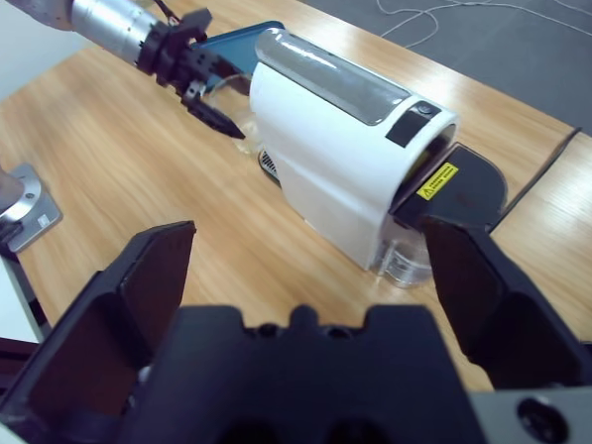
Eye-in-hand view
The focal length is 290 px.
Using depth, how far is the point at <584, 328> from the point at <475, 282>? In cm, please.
40.9 centimeters

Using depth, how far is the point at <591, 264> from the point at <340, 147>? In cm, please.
38.7 centimeters

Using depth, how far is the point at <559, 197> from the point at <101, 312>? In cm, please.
55.8 centimeters

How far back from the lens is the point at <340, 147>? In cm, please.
26.4 centimeters

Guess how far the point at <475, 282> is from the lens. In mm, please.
83 millimeters

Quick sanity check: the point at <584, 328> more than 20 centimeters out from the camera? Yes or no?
yes

